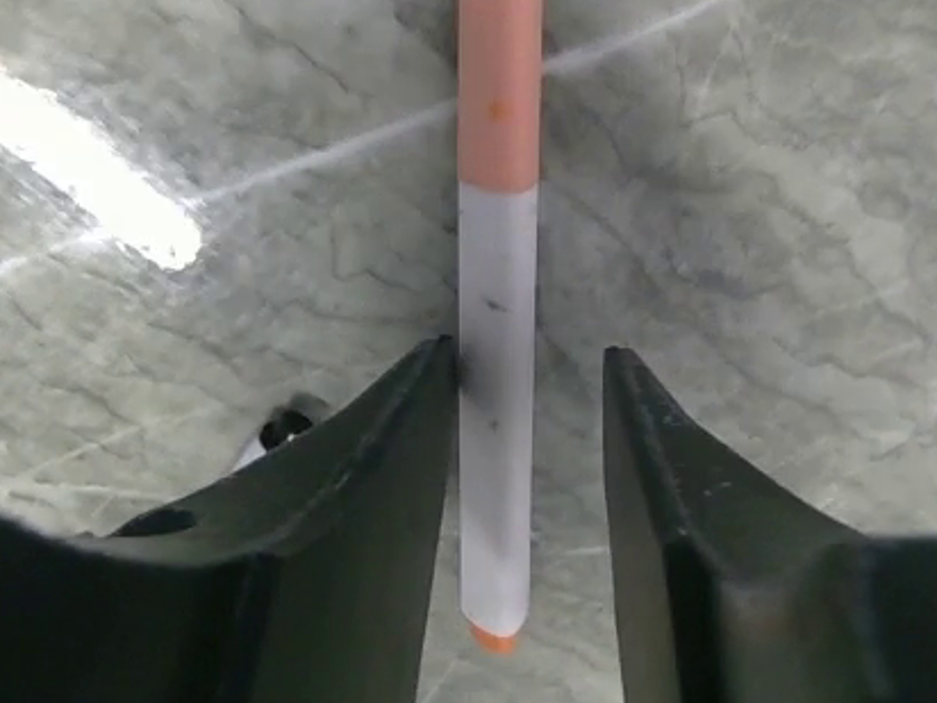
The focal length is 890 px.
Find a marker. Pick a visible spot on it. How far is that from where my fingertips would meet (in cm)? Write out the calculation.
Where the fingertips would meet: pixel (527, 364), depth ≈ 14.9 cm
Marker: pixel (499, 30), depth ≈ 12.9 cm
Forward = object depth - fingertip depth = 12.9 - 14.9 = -2.0 cm
Right of the fingertips ≈ -0.3 cm
Down from the fingertips ≈ -5.1 cm
Distance = √(forward² + right² + down²) = √((-2.0)² + (-0.3)² + (-5.1)²) = 5.5 cm
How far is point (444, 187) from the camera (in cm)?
14.5
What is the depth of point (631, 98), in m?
0.145
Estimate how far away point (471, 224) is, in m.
0.142
